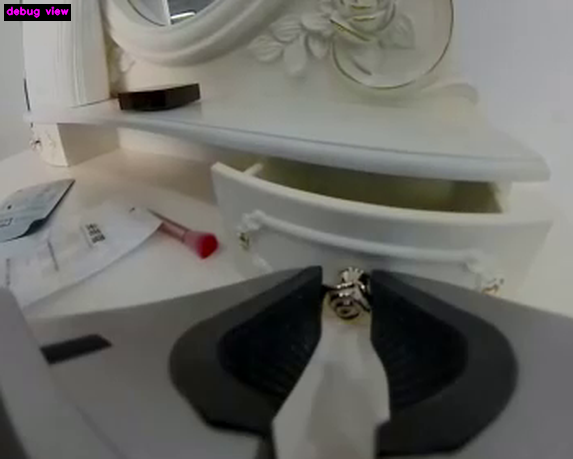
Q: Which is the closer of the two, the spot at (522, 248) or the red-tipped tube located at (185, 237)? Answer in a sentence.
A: In this photo, of the spot at (522, 248) and the red-tipped tube located at (185, 237), the one closer to the camera is the spot at (522, 248).
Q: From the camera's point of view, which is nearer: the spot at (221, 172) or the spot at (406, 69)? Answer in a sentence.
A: In the depth comparison of the spot at (221, 172) and the spot at (406, 69), the closer one is the spot at (221, 172).
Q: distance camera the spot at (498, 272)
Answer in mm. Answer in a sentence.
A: The image puts the spot at (498, 272) at a depth of 96 mm.
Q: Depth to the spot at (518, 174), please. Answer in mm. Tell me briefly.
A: The spot at (518, 174) is at a depth of 85 mm.
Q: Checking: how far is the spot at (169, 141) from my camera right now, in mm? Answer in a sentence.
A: In camera coordinates, the spot at (169, 141) has a depth of 354 mm.
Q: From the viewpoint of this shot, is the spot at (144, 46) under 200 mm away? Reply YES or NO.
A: NO
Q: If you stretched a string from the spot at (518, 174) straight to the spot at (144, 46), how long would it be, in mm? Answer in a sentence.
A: A straight line from the spot at (518, 174) to the spot at (144, 46) would be 434 mm long.
